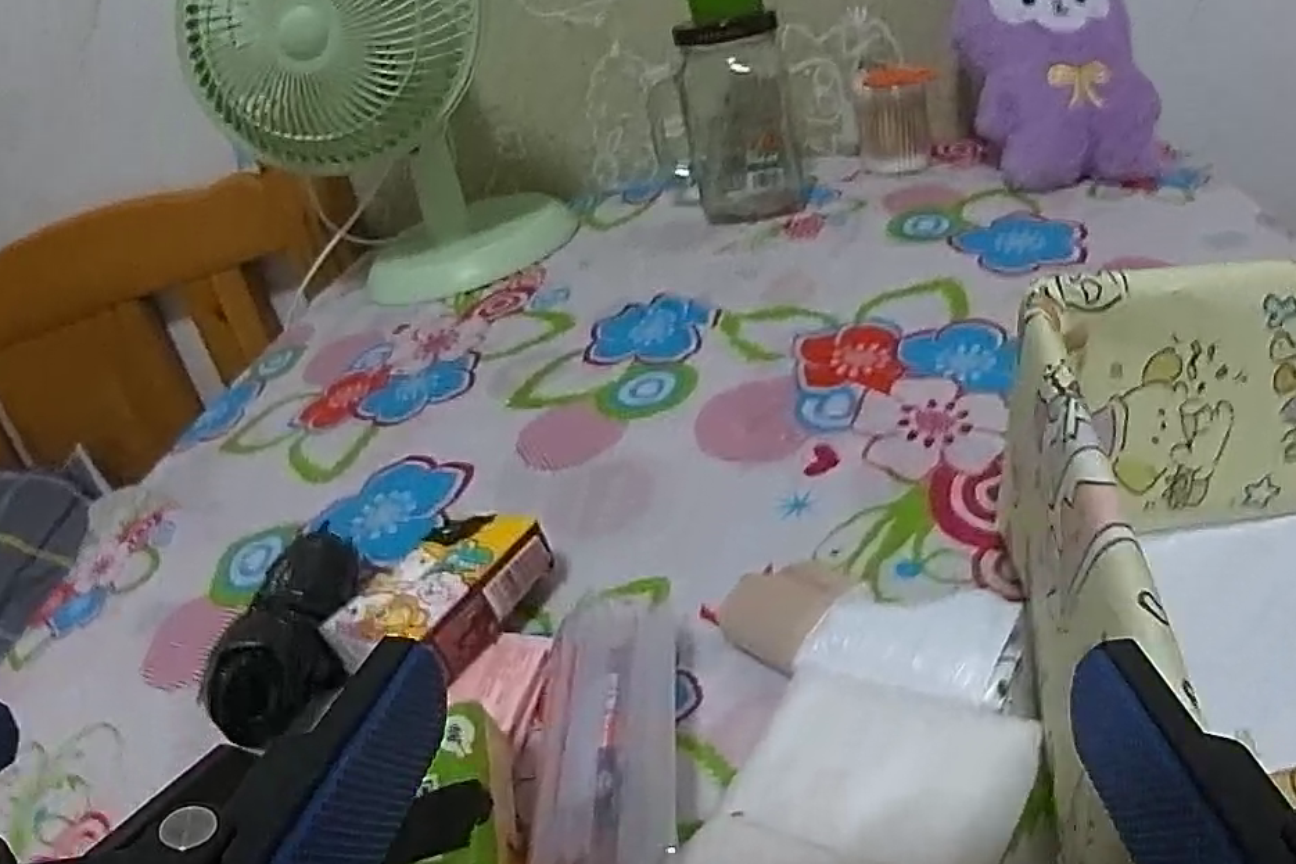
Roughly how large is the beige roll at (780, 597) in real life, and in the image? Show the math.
Real span ≈ 3.4 cm
Endpoints: (741, 651), (808, 560)
Span in pixels = √((808 - 741)² + (651 - 560)²) = 113 px
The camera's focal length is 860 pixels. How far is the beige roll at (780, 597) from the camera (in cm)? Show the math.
Distance = focal length × real span / span in pixels = 860 × 3.4 / 113 = 25.9 cm
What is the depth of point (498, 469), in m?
0.372
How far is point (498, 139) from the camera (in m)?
0.700
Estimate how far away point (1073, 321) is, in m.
0.211
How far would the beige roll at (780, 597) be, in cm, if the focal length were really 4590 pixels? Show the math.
Distance = focal length × real span / span in pixels = 4590 × 3.4 / 113 = 138.1 cm
